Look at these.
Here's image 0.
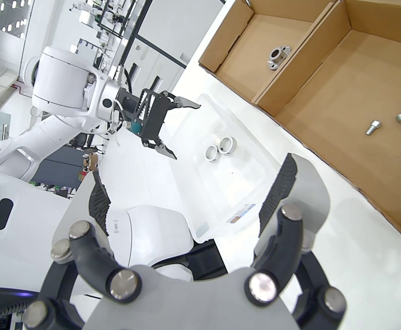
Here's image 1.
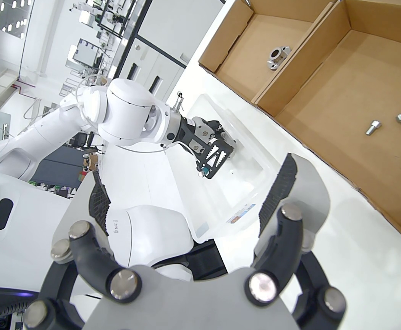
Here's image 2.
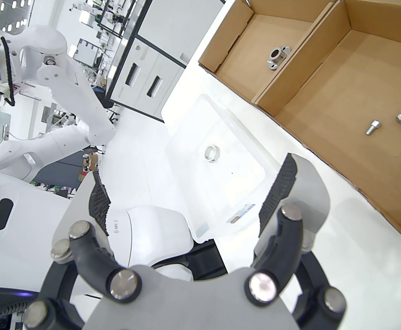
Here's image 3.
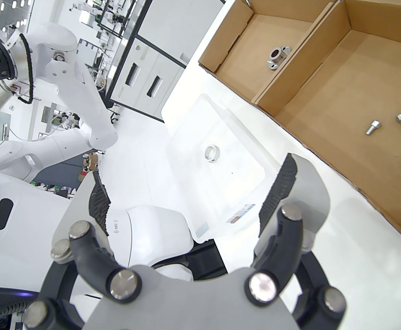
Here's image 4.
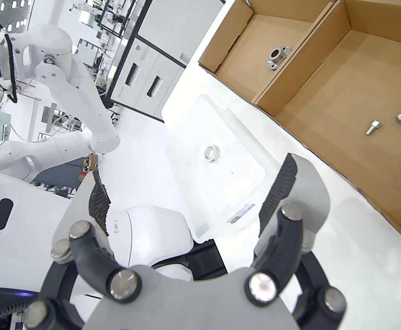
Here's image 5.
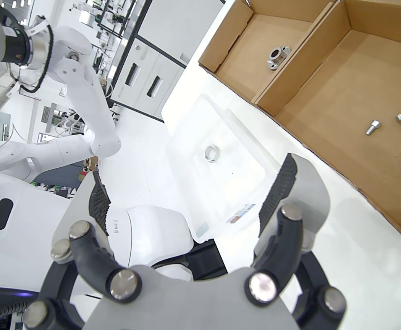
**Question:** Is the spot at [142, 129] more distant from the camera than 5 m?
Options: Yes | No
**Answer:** No

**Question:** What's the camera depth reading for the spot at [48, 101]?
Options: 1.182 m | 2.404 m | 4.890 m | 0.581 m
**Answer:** 4.890 m

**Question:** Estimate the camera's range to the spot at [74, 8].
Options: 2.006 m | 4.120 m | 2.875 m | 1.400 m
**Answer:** 2.875 m

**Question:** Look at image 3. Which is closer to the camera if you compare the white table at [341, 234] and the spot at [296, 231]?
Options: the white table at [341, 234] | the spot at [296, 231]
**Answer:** the spot at [296, 231]

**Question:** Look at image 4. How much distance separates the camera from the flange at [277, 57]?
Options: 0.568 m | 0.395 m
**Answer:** 0.395 m

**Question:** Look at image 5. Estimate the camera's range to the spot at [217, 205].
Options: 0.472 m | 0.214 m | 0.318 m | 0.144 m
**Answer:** 0.472 m

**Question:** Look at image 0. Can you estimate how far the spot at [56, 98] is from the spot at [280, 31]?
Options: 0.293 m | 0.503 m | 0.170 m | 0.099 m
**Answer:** 0.503 m

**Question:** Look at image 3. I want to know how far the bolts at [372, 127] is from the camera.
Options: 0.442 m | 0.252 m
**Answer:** 0.252 m

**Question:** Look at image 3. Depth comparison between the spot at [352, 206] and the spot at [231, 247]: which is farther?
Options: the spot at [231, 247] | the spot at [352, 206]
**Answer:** the spot at [231, 247]

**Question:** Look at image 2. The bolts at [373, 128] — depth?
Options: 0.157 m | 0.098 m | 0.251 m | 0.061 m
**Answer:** 0.251 m

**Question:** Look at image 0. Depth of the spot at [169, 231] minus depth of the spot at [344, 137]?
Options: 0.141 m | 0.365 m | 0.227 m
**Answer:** 0.227 m

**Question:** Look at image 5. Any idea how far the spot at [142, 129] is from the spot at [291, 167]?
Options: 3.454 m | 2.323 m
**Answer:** 3.454 m

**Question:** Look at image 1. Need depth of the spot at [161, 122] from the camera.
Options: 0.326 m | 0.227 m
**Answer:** 0.326 m

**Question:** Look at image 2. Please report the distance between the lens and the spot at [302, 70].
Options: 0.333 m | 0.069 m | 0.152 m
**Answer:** 0.333 m

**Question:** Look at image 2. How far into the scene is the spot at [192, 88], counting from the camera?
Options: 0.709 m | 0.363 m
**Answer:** 0.709 m

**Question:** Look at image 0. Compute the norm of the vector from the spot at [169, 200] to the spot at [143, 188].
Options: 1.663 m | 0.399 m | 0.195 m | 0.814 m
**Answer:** 0.814 m

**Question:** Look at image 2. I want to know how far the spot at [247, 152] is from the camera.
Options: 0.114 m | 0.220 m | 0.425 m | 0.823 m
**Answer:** 0.425 m

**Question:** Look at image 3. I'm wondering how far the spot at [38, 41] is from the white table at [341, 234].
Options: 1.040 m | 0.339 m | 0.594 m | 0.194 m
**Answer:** 0.594 m

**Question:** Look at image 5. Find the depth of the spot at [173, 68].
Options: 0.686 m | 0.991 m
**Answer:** 0.991 m

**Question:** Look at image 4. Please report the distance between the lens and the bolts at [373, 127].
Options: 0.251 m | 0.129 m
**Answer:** 0.251 m

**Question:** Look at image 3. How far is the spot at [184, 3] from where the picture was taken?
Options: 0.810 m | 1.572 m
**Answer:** 0.810 m

